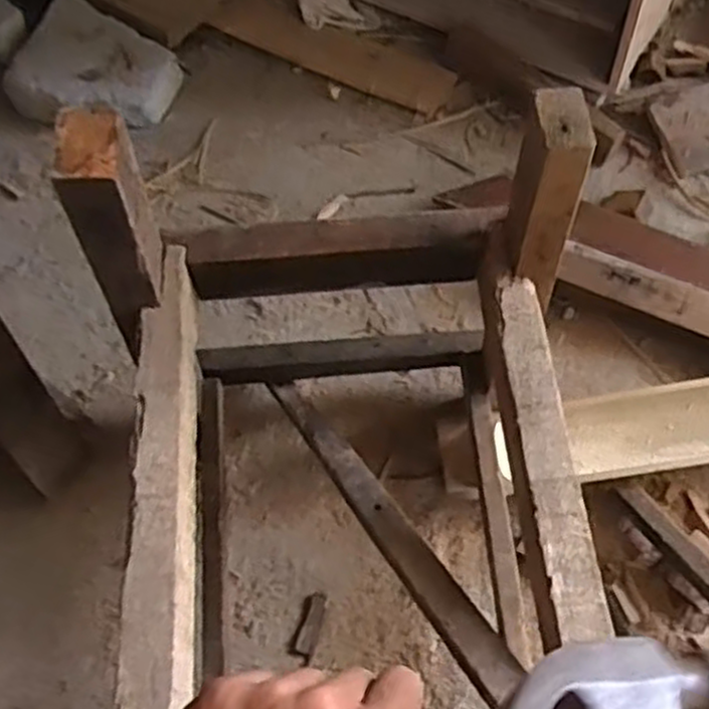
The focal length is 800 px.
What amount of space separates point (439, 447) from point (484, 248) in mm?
266

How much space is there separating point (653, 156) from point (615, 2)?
256 mm

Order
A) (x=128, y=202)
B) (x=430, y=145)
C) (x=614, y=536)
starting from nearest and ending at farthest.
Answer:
1. (x=128, y=202)
2. (x=614, y=536)
3. (x=430, y=145)

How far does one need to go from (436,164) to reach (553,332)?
306 millimetres

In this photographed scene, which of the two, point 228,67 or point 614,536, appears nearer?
point 614,536

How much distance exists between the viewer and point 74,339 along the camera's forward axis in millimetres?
992

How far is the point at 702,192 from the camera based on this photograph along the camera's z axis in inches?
41.62

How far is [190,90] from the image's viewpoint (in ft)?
3.967

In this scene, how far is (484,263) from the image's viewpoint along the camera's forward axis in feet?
2.264

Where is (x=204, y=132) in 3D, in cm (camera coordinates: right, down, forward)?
(-20.5, -30.7, 115.7)

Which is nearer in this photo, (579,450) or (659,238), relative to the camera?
(579,450)

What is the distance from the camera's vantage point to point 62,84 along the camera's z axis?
3.752 feet

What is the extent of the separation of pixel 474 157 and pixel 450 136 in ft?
0.167

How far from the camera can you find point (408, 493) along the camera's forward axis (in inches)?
33.98

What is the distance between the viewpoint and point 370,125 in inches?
45.48

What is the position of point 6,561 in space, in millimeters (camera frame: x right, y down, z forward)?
(-348, 211, 829)

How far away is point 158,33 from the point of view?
1.182 meters

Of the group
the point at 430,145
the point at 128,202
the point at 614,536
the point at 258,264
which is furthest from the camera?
the point at 430,145

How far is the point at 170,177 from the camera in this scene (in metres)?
1.115

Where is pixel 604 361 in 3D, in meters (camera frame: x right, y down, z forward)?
(0.303, 0.009, 0.940)

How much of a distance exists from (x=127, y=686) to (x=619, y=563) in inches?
20.53

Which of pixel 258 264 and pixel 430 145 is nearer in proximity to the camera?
pixel 258 264
